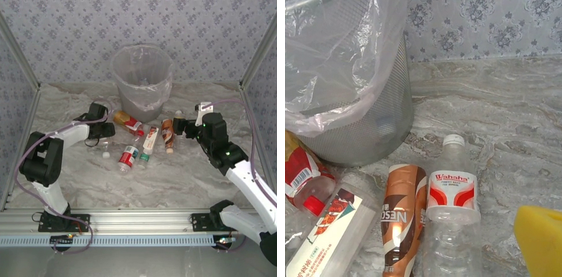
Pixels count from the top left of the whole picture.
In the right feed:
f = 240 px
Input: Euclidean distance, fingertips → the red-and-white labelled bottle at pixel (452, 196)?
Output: 213 millimetres.
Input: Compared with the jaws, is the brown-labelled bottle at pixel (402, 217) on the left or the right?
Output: Right.
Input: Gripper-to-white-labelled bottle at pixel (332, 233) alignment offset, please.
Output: 71 millimetres to the left, 163 millimetres down.
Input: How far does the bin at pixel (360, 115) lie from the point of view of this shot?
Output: 274 millimetres.
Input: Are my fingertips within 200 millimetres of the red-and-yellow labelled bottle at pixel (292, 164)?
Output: No.
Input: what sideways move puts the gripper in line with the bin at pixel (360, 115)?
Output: 36 millimetres to the left.
